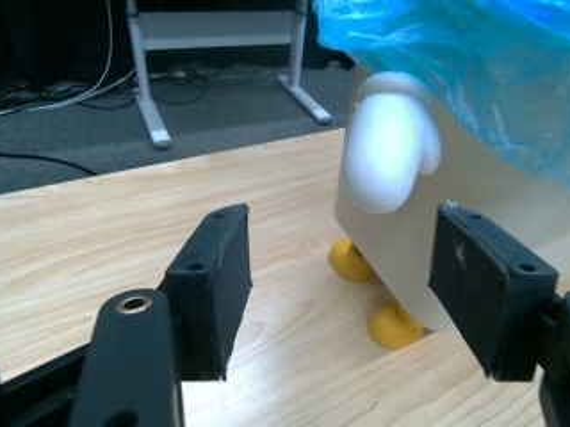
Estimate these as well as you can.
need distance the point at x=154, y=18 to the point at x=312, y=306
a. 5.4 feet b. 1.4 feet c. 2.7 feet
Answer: a. 5.4 feet
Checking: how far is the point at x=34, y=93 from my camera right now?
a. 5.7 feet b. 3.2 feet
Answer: a. 5.7 feet
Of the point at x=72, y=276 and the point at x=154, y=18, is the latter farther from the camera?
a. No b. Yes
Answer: b. Yes
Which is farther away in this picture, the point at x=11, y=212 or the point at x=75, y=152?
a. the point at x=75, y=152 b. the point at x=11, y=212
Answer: a. the point at x=75, y=152
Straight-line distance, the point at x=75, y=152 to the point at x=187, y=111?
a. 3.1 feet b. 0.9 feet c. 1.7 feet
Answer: c. 1.7 feet
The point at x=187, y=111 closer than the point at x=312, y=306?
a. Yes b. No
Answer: b. No
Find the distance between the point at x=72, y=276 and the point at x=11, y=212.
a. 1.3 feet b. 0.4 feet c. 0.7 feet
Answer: b. 0.4 feet
